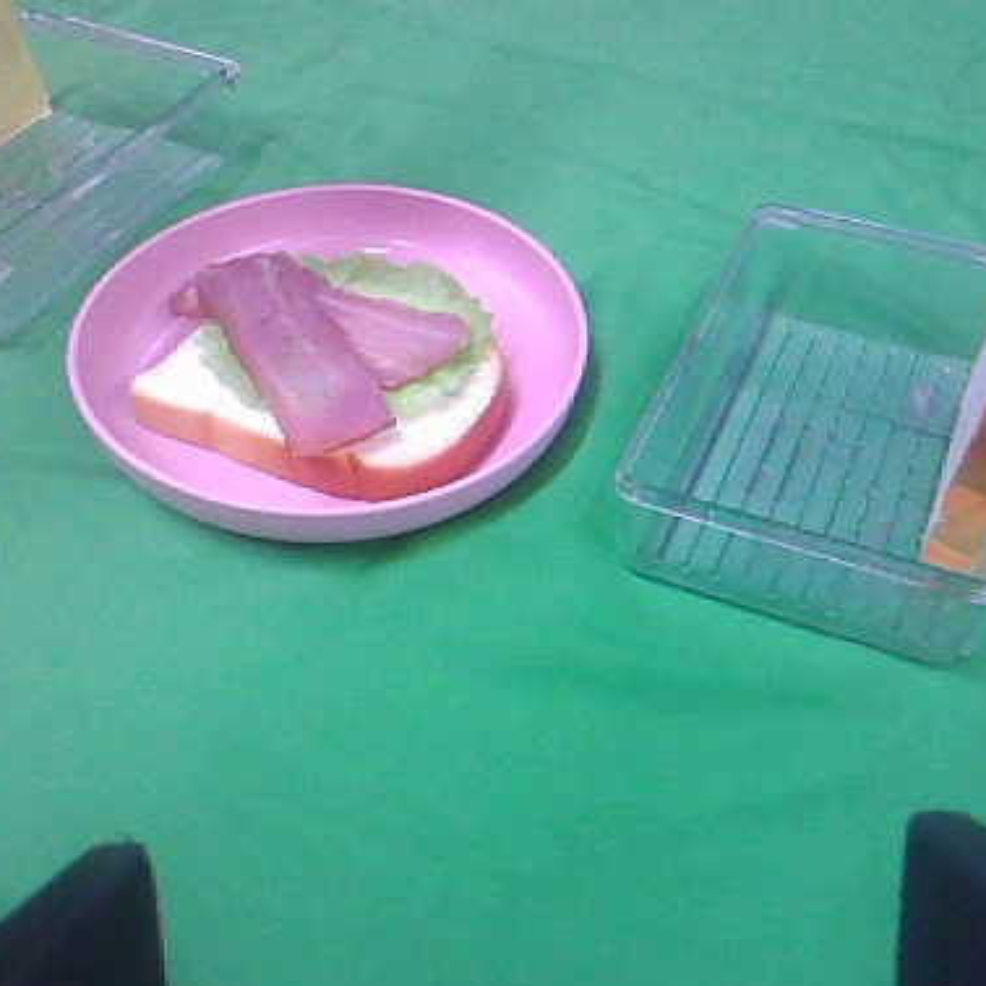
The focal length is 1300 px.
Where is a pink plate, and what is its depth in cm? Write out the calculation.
Pixel: (126, 327)
Endpoints: (69, 363), (582, 363)
Size in pixels = 582 - 69 = 513 px
Actual size ~ 20.1 cm
Depth = focal length * actual size / size in pixels = 1300 * 20.1 / 513 = 50.9 cm
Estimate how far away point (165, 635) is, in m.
0.457
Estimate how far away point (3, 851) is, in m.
0.402
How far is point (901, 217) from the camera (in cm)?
63.0
